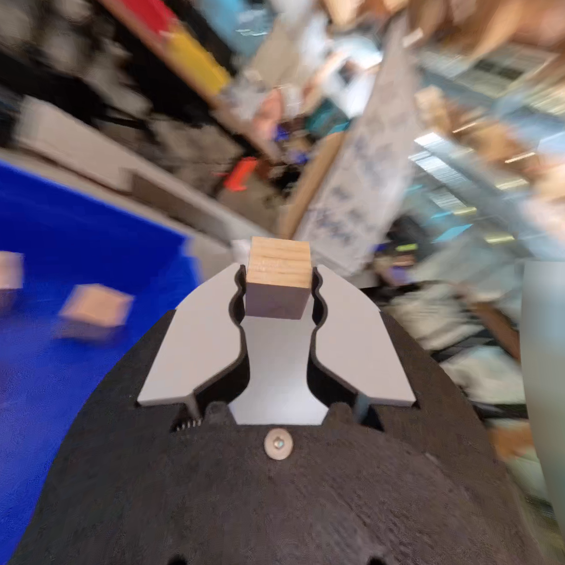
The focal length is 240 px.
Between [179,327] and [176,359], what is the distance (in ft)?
0.047

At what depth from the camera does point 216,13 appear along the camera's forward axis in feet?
14.373

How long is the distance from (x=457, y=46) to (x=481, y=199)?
2.693m

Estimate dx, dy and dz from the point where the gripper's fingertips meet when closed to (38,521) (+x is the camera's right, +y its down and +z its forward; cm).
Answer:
(-4.3, 5.3, -10.1)

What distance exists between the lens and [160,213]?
46.1 centimetres

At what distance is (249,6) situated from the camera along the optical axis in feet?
13.967

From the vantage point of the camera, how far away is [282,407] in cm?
38.0

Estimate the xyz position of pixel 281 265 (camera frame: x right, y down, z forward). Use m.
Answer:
(-0.001, -0.010, 0.135)

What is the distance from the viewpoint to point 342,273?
2.023 ft

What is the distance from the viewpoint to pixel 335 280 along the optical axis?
0.110 m

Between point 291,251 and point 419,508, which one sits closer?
point 419,508

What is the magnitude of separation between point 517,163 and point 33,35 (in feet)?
19.021

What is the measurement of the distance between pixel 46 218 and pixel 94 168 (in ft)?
0.827

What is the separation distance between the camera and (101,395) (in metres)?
0.063

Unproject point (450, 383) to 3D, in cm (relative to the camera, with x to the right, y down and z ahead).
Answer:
(4.7, 2.8, 6.6)

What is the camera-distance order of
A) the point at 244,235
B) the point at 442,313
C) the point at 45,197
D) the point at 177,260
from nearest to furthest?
1. the point at 45,197
2. the point at 177,260
3. the point at 244,235
4. the point at 442,313

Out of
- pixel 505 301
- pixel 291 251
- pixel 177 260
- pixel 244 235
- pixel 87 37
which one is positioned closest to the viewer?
pixel 291 251

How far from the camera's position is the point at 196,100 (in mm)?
1458

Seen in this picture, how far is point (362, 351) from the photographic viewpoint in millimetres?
75

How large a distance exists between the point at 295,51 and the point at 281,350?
619.8cm

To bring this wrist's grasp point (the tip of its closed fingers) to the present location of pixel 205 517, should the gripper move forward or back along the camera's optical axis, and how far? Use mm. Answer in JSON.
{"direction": "back", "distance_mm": 104}

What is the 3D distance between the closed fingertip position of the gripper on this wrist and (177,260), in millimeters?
192

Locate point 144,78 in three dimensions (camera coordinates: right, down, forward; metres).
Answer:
(-0.907, -1.342, 1.557)

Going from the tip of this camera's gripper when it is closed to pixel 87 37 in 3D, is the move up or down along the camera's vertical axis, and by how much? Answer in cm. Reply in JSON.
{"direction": "up", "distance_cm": 129.0}

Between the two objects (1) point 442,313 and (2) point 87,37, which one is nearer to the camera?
(2) point 87,37

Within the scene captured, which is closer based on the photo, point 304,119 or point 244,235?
point 244,235

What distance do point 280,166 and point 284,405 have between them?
200.60 inches
